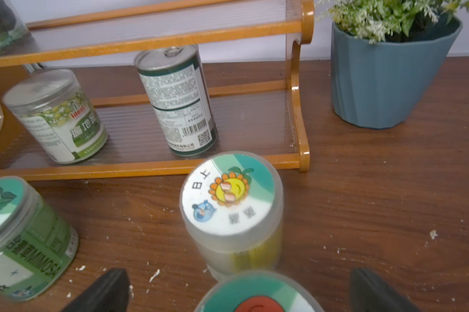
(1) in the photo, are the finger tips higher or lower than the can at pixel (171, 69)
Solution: In the photo, the finger tips appear lower than the can at pixel (171, 69).
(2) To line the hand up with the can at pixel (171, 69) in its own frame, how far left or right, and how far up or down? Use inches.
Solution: The sideways and vertical offset from the gripper's axis to the can at pixel (171, 69) is 2.5 in to the left and 1.7 in up.
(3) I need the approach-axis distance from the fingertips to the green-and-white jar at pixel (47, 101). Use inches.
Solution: The green-and-white jar at pixel (47, 101) is 8.8 in ahead.
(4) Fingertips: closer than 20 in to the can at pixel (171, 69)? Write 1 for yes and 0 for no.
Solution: 1
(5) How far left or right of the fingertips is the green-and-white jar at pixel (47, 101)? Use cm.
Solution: 22.7 cm to the left, approximately.
